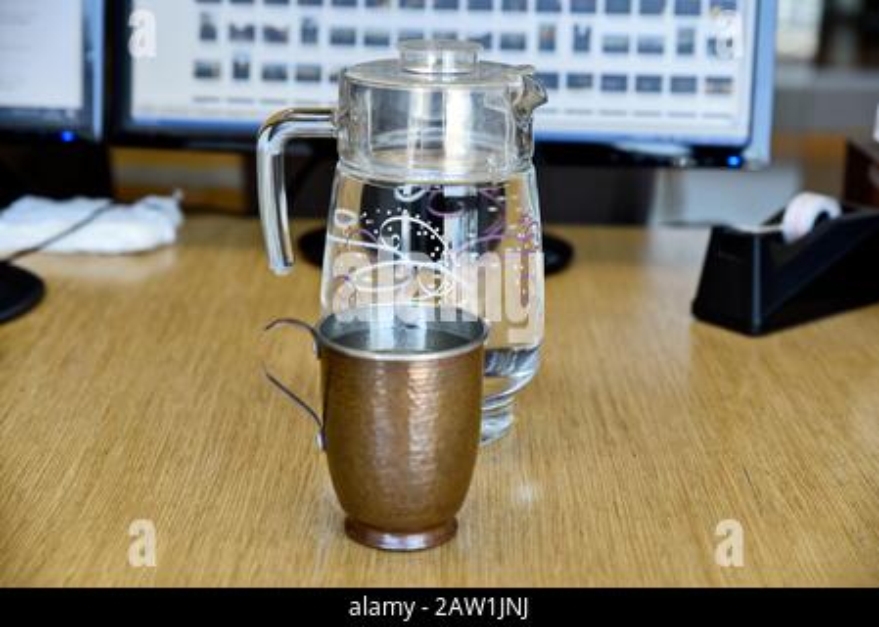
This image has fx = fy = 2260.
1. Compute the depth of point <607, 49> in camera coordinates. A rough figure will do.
168 cm or so.
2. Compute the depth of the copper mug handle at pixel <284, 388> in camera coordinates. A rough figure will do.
123 cm or so.
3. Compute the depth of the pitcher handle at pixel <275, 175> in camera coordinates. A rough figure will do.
137 cm or so.
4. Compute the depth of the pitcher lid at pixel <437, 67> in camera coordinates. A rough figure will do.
132 cm or so.
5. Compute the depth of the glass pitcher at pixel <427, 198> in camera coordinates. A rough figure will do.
130 cm or so.
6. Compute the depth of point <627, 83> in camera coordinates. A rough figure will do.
168 cm or so.
